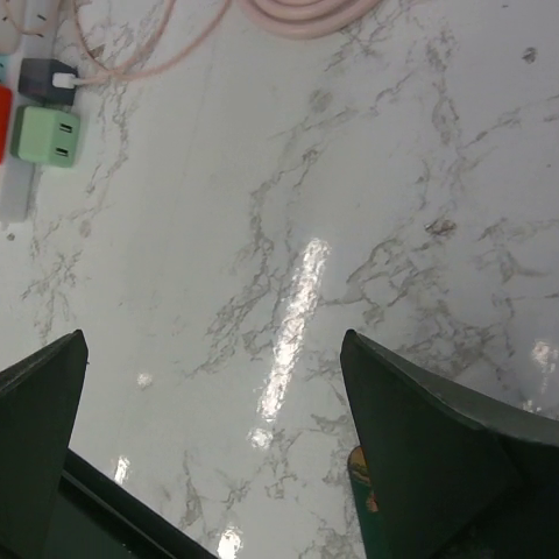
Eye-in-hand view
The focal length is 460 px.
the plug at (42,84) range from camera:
13 inches.
